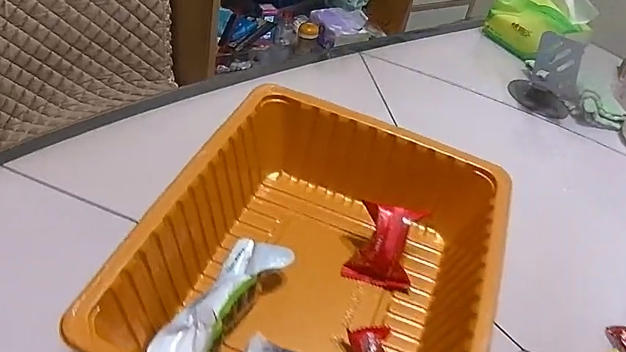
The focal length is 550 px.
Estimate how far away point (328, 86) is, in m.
0.586
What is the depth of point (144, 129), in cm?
48.0
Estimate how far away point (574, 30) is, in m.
0.700
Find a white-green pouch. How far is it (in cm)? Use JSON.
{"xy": [217, 310], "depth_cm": 32.5}
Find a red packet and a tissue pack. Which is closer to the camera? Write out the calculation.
Red packet: pixel (386, 244), depth ~ 38.7 cm
Tissue pack: pixel (540, 16), depth ~ 71.1 cm
Comparison: 38.7 < 71.1
Answer: red packet
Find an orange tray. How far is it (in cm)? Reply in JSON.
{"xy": [496, 255], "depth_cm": 35.3}
